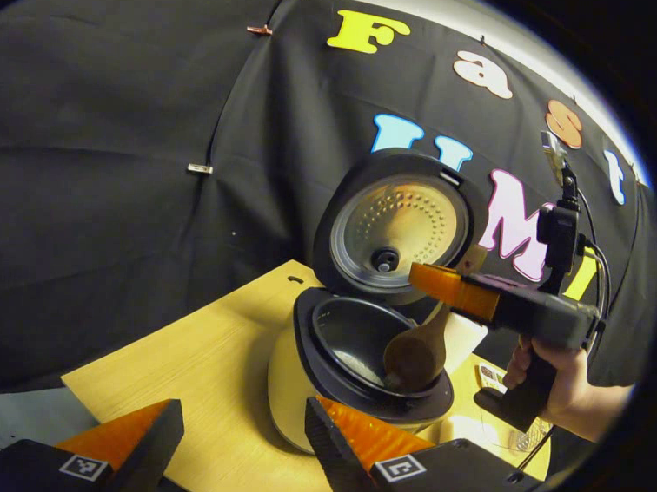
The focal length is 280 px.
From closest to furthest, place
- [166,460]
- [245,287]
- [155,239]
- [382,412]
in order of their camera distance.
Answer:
1. [166,460]
2. [382,412]
3. [245,287]
4. [155,239]

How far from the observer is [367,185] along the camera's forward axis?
1.098 feet

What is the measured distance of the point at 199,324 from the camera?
1.394ft

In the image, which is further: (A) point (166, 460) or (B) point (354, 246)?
(B) point (354, 246)

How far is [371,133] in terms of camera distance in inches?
32.29

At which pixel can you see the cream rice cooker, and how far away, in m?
[288, 394], 0.256 m

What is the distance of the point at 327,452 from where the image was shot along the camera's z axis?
3.63 inches

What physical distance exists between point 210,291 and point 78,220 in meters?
0.55

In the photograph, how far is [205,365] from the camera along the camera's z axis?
1.126 feet

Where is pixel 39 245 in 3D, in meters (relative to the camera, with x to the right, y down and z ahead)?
(-0.617, -0.030, 0.362)

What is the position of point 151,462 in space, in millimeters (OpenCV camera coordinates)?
(-60, 94, 58)

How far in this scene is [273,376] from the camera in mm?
303

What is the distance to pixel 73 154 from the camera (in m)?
0.38

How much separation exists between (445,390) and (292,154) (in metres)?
0.82

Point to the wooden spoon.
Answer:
(418, 352)

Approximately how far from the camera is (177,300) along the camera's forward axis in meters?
0.88

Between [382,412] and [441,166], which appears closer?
[382,412]

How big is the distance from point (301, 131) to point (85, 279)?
82.3 centimetres

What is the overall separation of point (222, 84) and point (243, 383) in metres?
0.94
